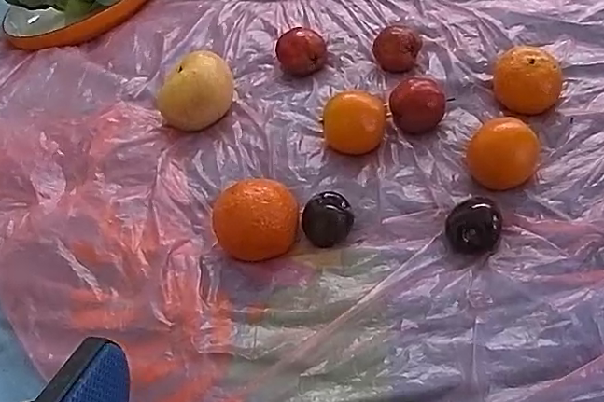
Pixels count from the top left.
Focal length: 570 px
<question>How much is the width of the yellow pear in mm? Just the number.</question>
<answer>54</answer>
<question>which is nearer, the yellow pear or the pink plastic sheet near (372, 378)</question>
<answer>pink plastic sheet</answer>
